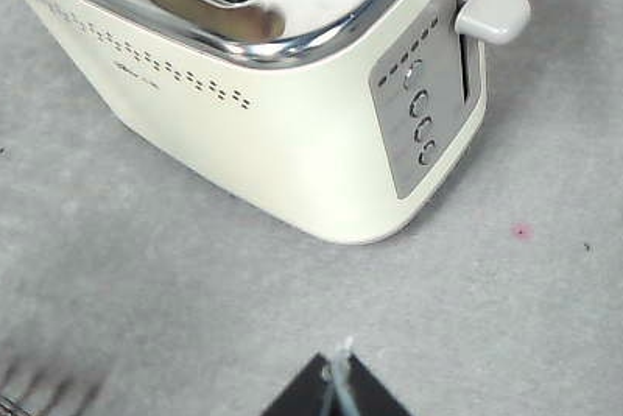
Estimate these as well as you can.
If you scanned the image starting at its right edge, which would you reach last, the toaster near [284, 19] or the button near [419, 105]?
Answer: the toaster
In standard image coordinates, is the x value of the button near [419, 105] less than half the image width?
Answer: no
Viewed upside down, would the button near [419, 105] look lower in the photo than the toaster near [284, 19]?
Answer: no
